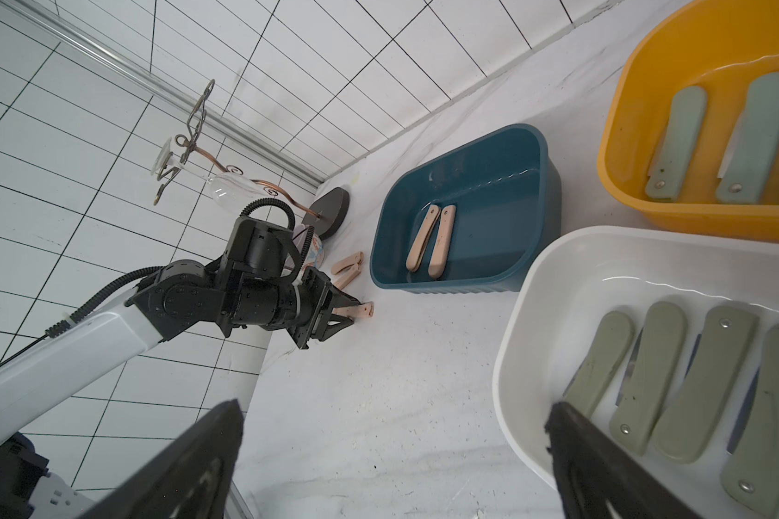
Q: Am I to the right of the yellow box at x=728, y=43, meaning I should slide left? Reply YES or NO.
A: NO
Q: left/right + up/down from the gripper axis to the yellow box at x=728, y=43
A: 0.256 m to the right and 0.108 m up
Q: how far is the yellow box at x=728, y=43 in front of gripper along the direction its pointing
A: 0.217 m
